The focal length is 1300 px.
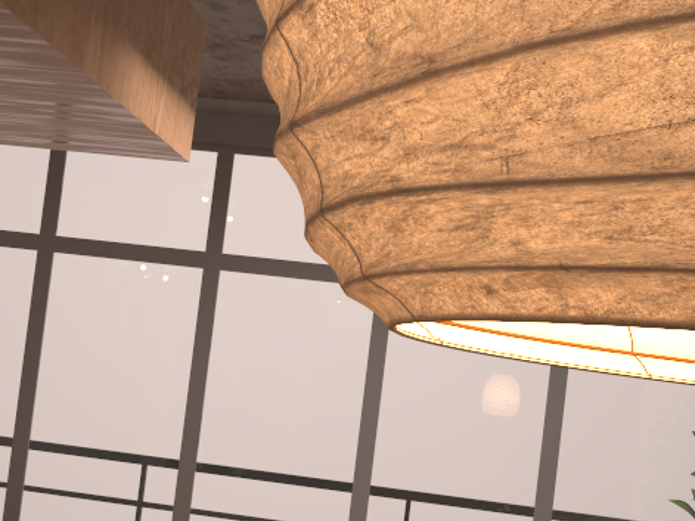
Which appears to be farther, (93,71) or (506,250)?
(93,71)

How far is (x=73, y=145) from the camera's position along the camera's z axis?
5247 millimetres

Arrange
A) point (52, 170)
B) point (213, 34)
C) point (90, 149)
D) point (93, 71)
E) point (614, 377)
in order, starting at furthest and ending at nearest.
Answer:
point (52, 170) > point (614, 377) > point (213, 34) > point (90, 149) > point (93, 71)

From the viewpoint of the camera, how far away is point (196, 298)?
7.58m

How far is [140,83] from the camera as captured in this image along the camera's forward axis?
14.9 feet

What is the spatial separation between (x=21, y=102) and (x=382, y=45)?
439cm

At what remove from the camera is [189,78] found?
521 centimetres

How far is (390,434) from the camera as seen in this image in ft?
24.2

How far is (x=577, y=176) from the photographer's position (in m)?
0.26

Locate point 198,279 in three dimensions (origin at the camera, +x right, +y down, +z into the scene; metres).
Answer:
(-0.87, 0.11, 7.59)

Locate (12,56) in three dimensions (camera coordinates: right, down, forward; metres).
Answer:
(-0.99, -0.60, 3.84)

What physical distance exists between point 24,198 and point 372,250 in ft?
25.2

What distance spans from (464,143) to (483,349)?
0.21 meters

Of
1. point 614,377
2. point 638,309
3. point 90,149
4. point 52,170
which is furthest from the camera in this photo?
point 52,170

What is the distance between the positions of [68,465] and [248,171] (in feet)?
6.64

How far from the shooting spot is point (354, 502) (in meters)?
7.33

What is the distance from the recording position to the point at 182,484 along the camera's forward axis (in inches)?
293

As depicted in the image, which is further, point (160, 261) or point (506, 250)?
point (160, 261)

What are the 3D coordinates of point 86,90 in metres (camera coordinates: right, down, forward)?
(-0.84, -0.54, 4.19)

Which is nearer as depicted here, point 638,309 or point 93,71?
point 638,309

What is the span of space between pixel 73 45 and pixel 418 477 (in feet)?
13.6

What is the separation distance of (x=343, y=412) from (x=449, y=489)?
2.42ft

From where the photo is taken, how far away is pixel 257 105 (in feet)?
25.2
